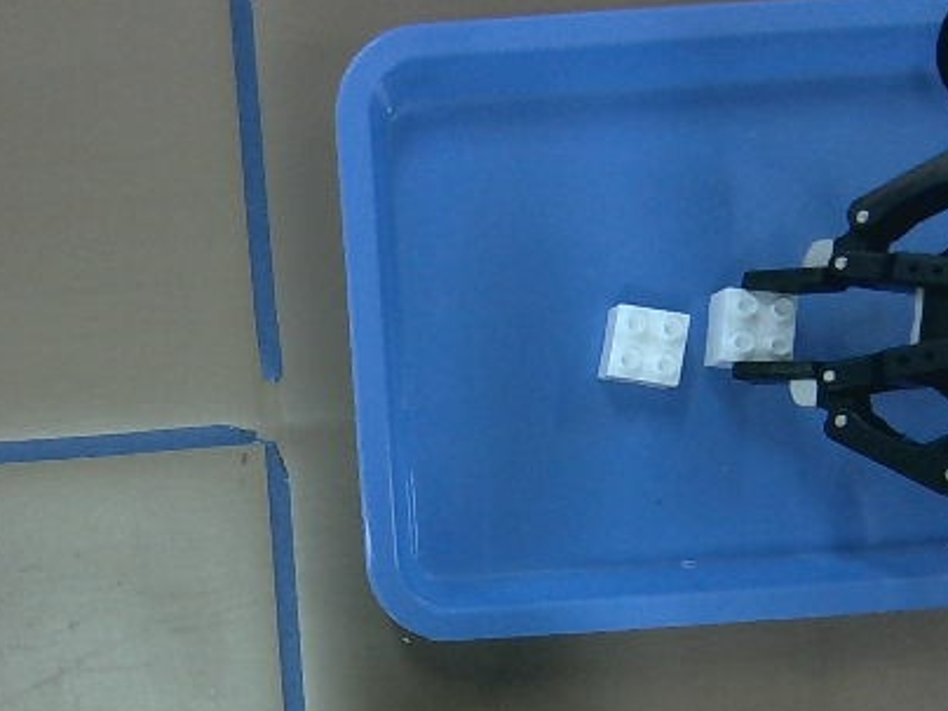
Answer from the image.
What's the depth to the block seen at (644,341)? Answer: 47.9 cm.
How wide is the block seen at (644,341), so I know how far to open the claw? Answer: 3.6 cm.
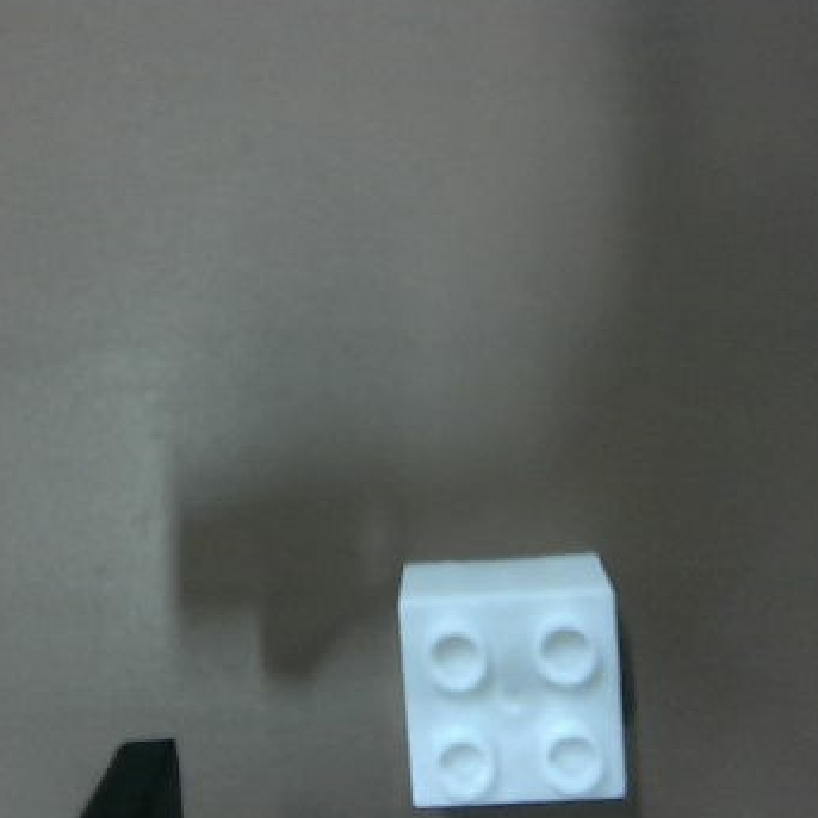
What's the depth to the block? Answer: 15.7 cm.
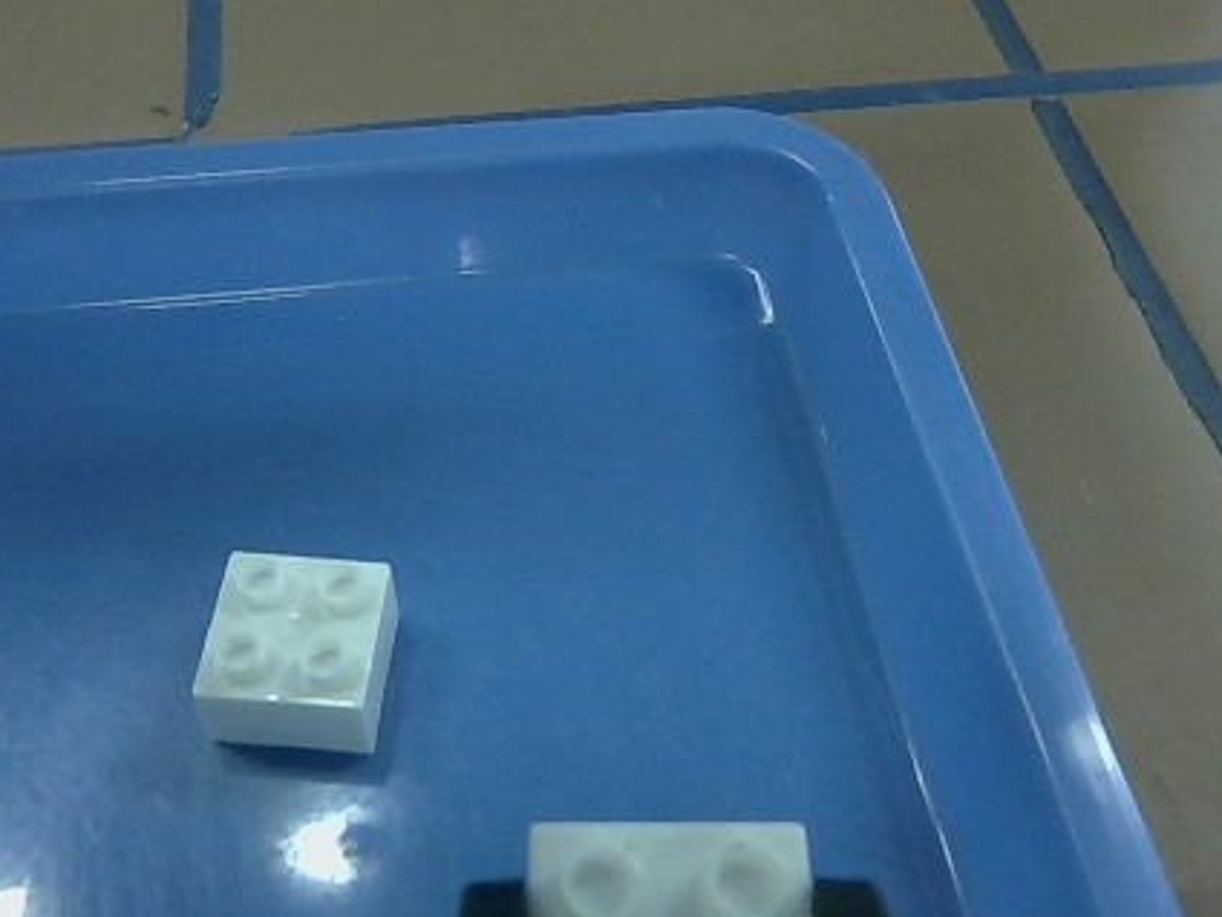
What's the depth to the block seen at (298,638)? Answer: 24.9 cm.
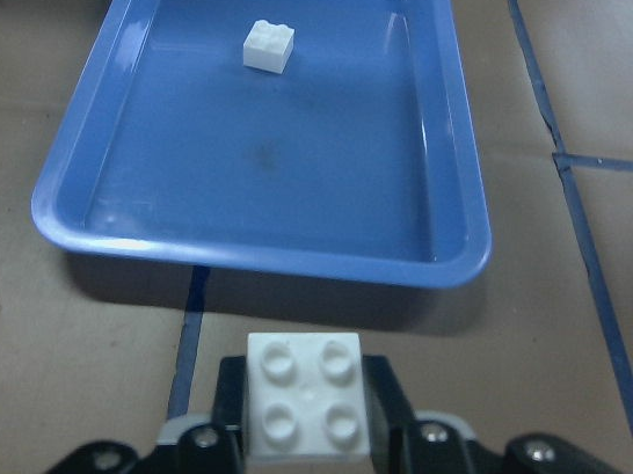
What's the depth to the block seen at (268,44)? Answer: 41.1 cm.
